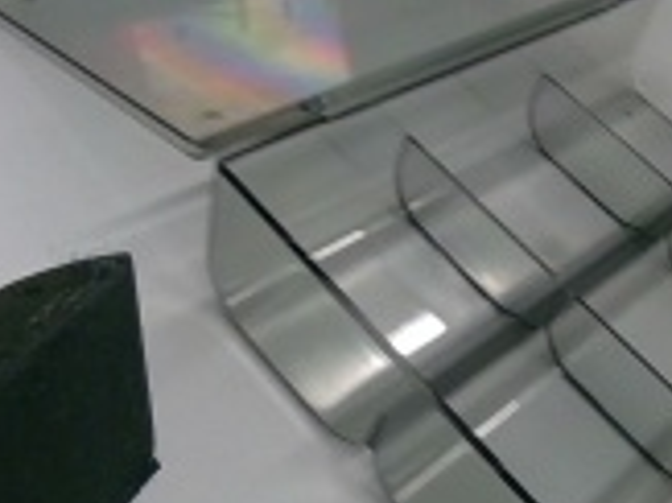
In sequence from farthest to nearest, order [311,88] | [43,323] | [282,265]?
[311,88]
[282,265]
[43,323]

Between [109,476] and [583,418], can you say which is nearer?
[109,476]

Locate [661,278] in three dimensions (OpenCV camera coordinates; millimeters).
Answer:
(97, 8, 256)

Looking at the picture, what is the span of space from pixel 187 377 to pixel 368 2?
0.152m

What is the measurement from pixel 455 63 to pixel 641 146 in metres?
0.099

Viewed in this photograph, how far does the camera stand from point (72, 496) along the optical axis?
79mm

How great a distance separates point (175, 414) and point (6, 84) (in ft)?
0.361

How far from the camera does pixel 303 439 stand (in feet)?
0.687

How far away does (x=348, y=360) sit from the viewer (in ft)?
0.623

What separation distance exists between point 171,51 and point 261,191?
90 mm

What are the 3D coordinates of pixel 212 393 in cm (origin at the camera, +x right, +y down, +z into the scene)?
(-2.7, 3.2, 21.3)

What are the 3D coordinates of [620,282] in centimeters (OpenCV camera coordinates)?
(8.3, 0.9, 25.2)

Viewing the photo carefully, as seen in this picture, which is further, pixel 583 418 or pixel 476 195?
pixel 476 195

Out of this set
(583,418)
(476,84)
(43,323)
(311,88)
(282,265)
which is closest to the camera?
(43,323)

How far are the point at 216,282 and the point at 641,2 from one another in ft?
0.542

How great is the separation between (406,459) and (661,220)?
5.18 inches

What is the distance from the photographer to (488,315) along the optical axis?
236 mm

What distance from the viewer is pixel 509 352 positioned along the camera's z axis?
229 millimetres

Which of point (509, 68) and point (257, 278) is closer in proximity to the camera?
point (257, 278)

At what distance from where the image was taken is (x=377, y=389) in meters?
0.186

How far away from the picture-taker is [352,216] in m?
0.243

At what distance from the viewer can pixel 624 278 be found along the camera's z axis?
0.829ft

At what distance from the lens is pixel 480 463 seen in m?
0.165
